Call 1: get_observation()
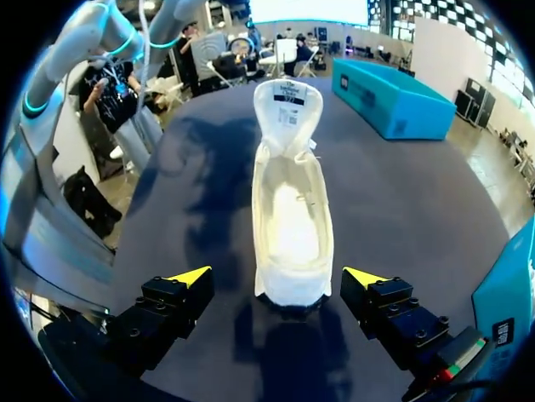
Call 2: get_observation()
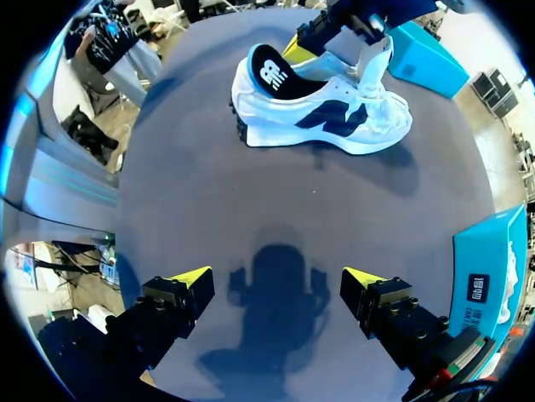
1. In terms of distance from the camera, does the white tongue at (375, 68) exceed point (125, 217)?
no
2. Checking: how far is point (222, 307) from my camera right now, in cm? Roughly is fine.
It's about 21 centimetres away.
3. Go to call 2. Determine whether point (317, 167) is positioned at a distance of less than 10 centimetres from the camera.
no
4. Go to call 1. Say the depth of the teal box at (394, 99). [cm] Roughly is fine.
Estimated at 28 centimetres.
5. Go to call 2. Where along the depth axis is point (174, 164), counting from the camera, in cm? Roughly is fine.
The camera is 27 centimetres from point (174, 164).
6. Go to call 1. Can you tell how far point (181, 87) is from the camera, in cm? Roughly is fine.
306 centimetres from the camera.
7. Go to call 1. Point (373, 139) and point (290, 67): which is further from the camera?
It would be point (290, 67).
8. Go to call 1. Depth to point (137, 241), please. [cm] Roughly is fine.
It's 27 centimetres away.
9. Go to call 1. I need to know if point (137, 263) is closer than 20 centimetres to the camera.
no
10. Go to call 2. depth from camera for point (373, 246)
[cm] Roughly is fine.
Approximately 21 centimetres.
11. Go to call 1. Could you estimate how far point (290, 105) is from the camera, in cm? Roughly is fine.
Estimated at 18 centimetres.
